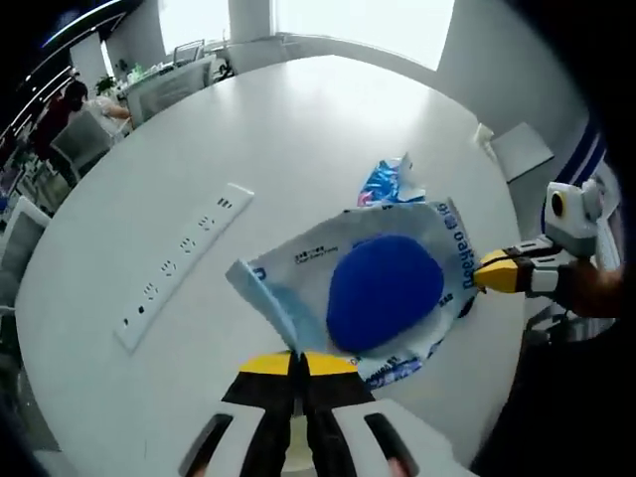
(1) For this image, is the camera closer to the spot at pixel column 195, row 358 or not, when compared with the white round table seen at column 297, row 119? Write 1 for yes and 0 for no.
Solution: 1
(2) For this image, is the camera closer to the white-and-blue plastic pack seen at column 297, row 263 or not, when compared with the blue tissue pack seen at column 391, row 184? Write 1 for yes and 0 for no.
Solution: 1
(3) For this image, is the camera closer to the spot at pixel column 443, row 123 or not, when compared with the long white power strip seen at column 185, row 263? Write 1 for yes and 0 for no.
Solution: 0
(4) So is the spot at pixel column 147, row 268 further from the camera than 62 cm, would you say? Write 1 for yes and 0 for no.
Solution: 0
